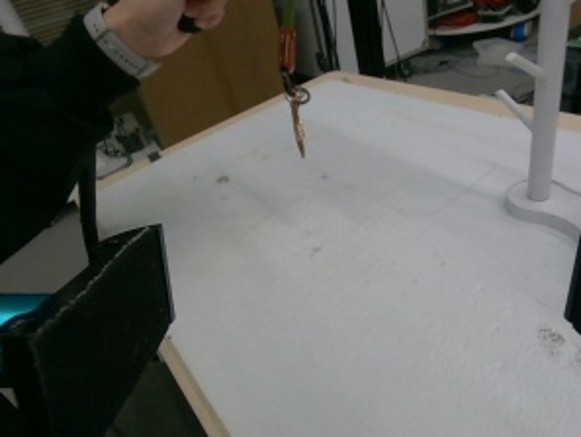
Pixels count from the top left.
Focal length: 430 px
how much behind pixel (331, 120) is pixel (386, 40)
172.1 centimeters
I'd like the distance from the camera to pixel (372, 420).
27.8 centimeters
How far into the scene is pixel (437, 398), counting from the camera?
27.7 centimeters
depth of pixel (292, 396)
30.9 centimeters
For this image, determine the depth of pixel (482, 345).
29.9 centimeters
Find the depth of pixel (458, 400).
27.2 centimeters
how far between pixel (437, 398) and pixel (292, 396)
10.2 centimeters
